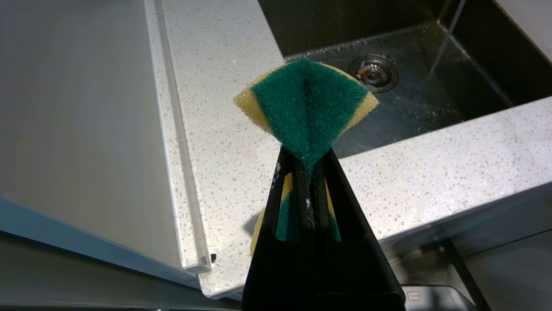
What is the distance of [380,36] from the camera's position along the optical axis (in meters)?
0.680

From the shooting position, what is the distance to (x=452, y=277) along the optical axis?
38.72 inches

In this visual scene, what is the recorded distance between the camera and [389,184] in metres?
0.325

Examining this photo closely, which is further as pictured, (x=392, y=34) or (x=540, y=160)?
(x=392, y=34)

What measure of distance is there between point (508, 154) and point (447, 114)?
0.258 m

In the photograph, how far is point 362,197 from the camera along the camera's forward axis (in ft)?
1.043

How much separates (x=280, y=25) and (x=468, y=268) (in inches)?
37.44

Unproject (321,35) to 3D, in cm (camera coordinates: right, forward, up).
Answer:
(9.6, 63.8, 25.5)

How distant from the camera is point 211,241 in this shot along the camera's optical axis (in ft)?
0.998

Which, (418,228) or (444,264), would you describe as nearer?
(418,228)

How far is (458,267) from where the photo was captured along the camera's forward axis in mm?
995

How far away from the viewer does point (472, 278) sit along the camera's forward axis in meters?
0.949

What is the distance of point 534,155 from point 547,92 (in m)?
0.203

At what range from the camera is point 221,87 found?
1.309 ft

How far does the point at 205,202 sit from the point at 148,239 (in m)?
0.119

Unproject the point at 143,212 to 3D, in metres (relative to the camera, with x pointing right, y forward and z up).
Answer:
(-0.095, 0.213, -0.041)

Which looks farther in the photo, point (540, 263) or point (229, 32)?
point (540, 263)

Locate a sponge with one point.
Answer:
(306,103)
